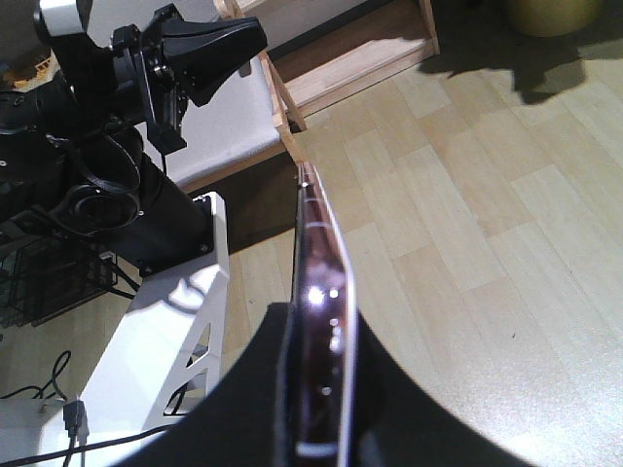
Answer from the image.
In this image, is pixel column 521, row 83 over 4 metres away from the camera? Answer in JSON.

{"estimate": false}

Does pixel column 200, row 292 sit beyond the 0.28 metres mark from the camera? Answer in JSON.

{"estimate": true}

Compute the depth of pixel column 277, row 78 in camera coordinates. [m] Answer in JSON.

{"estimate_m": 1.487}

